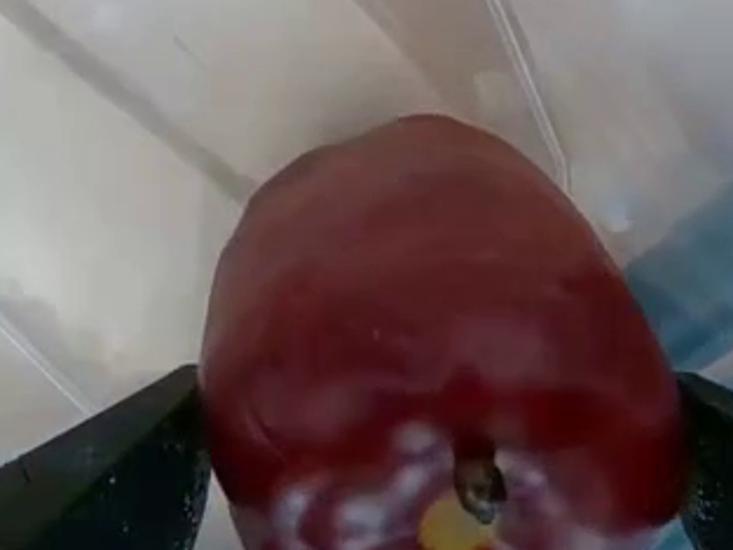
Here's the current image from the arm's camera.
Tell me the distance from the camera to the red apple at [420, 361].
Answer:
7.9cm
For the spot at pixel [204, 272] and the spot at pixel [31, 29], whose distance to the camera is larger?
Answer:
the spot at pixel [204, 272]
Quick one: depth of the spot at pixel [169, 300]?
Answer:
15.7cm
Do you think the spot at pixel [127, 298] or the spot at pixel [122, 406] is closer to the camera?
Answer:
the spot at pixel [122, 406]
